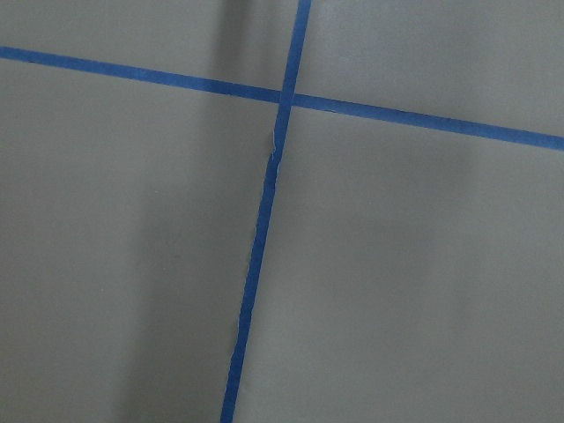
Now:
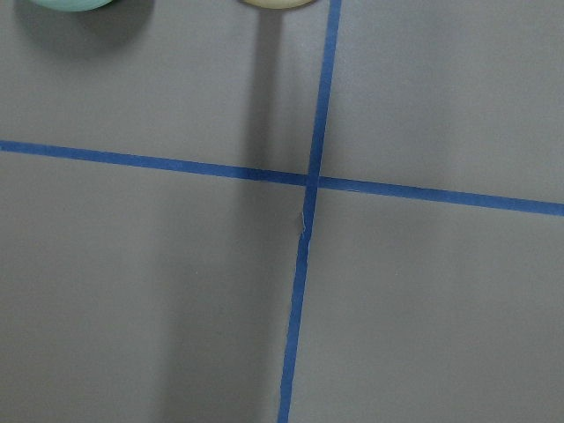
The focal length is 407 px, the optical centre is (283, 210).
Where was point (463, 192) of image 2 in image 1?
[448, 118]
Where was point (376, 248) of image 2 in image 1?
[350, 175]
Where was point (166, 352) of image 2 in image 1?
[119, 274]
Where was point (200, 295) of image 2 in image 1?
[158, 216]
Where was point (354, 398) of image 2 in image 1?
[317, 332]
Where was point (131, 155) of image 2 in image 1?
[91, 61]
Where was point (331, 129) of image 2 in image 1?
[310, 41]
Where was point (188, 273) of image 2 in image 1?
[146, 192]
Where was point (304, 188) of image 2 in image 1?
[277, 105]
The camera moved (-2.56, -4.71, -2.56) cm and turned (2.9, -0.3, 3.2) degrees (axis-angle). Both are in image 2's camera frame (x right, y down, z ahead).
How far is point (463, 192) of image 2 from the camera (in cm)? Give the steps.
Match in image 1: (448, 118)
Lens distortion: small
Corrected for the turn = (448, 118) rotated by (-2.9, 0.3, -3.2) degrees = (444, 130)
Shift in y = 130 − 192 = -62 px
Pixels from centre = 130 − 210 = -80 px
Depth = (focal length × move down − pixels from centre × move ahead) / shift = (407 × (-4.71) − (-80) × (-2.56)) / (-62) = (-1916.97 − 204.8) / (-62) = -2121.77 / (-62) = 34.2 cm
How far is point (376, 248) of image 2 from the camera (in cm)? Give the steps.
Match in image 1: (350, 175)
Lens distortion: small
Corrected for the turn = (350, 175) rotated by (-2.9, 0.3, -3.2) degrees = (350, 192)
Shift in y = 192 − 248 = -56 px
Pixels from centre = 192 − 210 = -18 px
Depth = (focal length × move down − pixels from centre × move ahead) / shift = (407 × (-4.71) − (-18) × (-2.56)) / (-56) = (-1916.97 − 46.08) / (-56) = -1963.05 / (-56) = 35.1 cm
